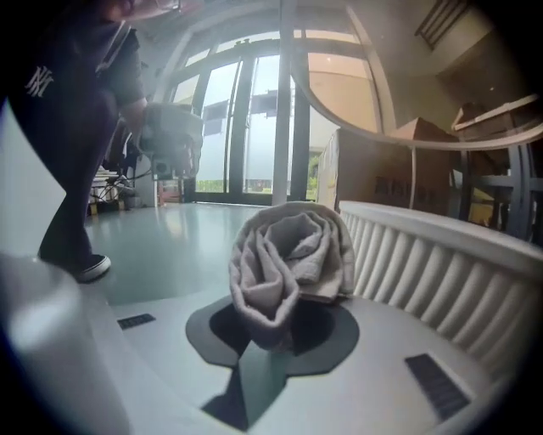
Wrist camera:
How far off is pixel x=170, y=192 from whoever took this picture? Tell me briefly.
1.67 m.
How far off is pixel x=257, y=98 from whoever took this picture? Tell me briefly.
1.33 m.
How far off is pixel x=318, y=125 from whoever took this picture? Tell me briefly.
1.30 m.
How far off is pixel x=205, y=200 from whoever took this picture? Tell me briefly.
1.72 m.
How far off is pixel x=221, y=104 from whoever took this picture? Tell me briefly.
1.42 m.
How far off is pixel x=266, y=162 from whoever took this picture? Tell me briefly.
1.48 m.
